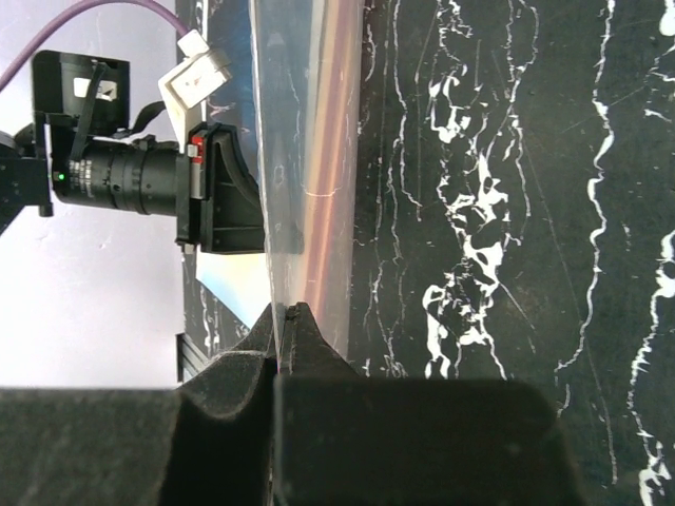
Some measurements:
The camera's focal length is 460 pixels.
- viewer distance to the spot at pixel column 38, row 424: 3 centimetres
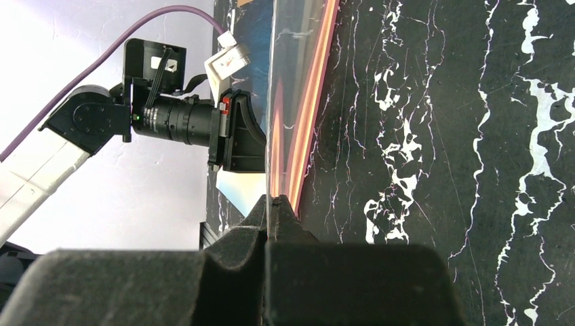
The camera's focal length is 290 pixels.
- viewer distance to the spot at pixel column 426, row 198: 26 centimetres
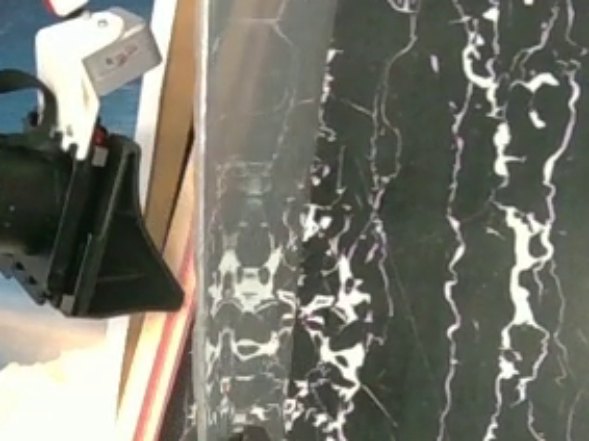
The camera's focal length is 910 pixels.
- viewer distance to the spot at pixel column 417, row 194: 51 centimetres
